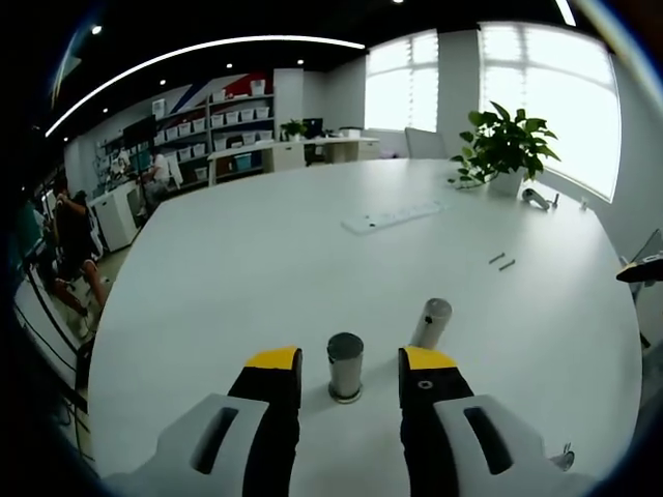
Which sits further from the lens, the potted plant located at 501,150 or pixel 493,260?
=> potted plant located at 501,150
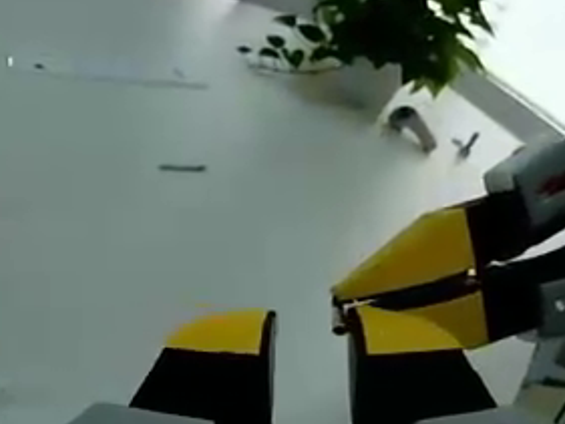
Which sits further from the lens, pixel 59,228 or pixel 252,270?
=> pixel 252,270
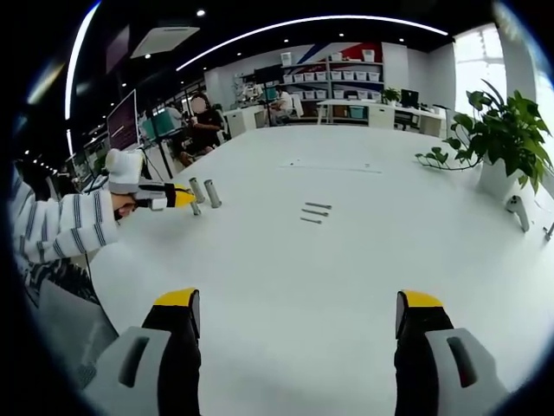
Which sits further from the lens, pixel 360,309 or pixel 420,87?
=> pixel 420,87
